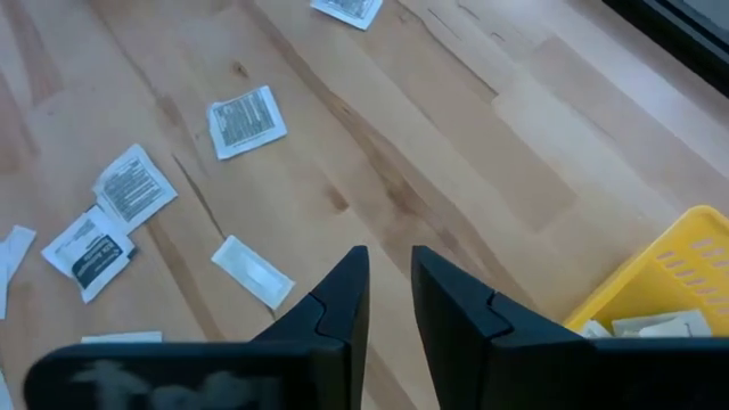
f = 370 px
### What's the camera depth reading for the spot at [387, 83]?
29.7 cm

### What's the camera depth reading for the spot at [505, 30]?
30.5 cm

### What's the camera depth reading for the yellow bin seen at [661, 273]?
23.3 cm

